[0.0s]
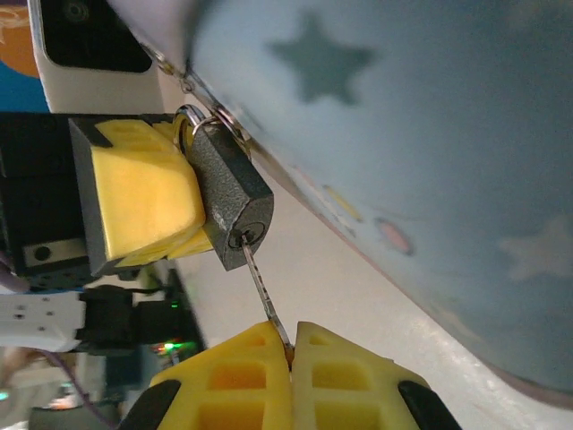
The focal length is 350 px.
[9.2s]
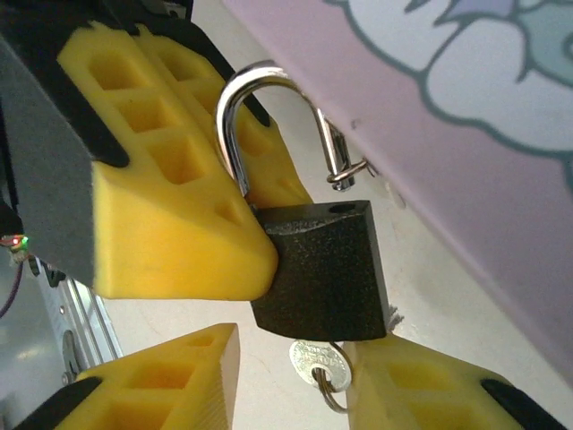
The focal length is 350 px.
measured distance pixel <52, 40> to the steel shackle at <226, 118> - 3.4 cm
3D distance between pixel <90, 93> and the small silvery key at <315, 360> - 7.6 cm
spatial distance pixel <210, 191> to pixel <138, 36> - 4.3 cm
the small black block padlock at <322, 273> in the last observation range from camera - 7.0 cm
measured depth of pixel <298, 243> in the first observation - 28.2 cm
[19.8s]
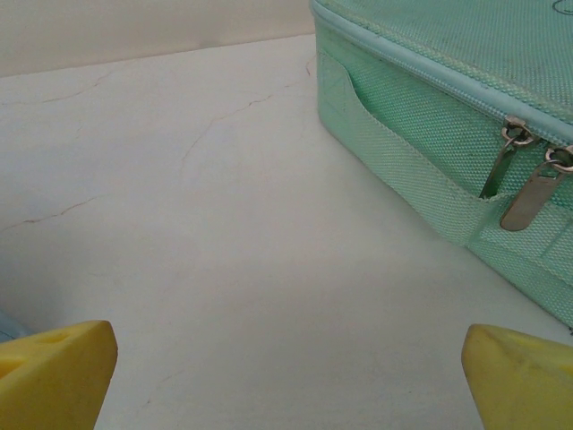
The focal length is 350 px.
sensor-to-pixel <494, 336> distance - 8.2 cm
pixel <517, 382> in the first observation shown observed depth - 13.7 cm
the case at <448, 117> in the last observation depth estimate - 14.5 cm
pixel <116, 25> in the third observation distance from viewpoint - 39.2 cm
